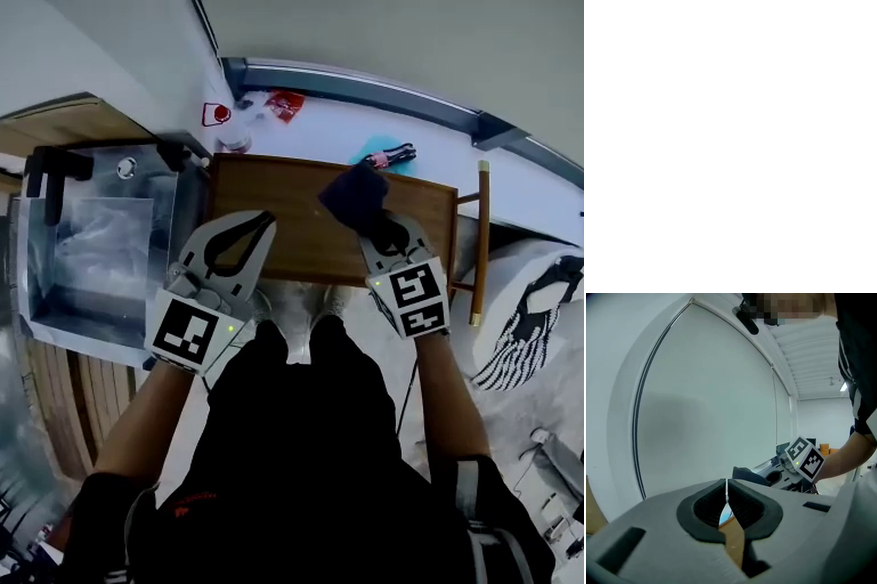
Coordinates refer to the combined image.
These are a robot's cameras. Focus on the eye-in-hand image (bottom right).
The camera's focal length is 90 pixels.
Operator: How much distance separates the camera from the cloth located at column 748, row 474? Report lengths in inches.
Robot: Roughly 8.2 in.
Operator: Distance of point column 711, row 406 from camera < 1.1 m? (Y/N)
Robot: Y.
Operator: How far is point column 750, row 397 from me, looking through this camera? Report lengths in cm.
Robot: That's 87.7 cm.
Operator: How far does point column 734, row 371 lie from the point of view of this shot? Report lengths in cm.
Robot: It's about 70.3 cm away.
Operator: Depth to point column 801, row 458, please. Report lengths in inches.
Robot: Looks like 5.9 in.
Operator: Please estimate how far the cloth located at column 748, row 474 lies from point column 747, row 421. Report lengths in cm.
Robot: I get 69.0 cm.
